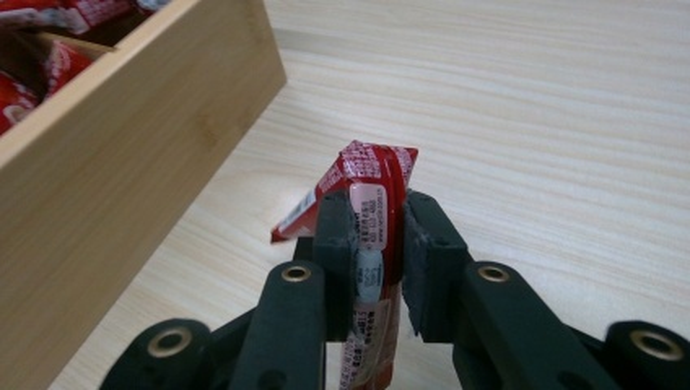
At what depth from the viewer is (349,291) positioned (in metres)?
0.075

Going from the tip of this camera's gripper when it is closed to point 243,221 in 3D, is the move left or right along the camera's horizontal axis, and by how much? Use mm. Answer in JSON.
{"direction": "left", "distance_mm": 58}

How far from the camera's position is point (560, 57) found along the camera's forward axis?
212mm

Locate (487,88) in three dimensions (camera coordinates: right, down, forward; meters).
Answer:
(0.083, -0.062, 0.205)

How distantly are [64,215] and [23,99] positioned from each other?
5.4cm

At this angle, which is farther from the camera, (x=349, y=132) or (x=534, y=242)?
(x=349, y=132)

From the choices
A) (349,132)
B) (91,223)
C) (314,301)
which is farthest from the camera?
(349,132)

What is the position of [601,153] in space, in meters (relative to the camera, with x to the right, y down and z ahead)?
(0.124, -0.020, 0.169)

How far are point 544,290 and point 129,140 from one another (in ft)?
0.569

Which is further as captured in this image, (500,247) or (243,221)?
(243,221)

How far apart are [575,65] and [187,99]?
21.5cm

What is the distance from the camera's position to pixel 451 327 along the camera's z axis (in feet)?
0.250

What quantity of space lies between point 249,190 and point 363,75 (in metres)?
0.104

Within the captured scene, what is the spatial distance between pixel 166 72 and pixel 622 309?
0.657ft

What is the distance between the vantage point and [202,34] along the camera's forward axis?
15.8 centimetres

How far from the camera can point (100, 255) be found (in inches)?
5.65

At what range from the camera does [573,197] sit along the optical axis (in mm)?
158

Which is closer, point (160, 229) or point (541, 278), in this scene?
point (541, 278)

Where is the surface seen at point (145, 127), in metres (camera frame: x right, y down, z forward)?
(-0.082, -0.028, 0.146)

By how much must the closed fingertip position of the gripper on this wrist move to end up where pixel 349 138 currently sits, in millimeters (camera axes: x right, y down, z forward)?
(-6, -37, 84)

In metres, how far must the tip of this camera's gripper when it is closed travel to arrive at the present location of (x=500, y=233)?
0.073

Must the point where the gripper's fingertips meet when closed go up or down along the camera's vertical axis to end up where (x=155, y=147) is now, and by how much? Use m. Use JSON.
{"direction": "up", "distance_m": 0.027}

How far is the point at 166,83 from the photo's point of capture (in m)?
0.149

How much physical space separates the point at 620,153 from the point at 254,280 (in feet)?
0.595

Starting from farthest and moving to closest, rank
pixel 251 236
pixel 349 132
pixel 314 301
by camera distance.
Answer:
pixel 349 132
pixel 251 236
pixel 314 301

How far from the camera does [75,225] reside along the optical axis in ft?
0.429

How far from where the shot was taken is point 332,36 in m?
0.253
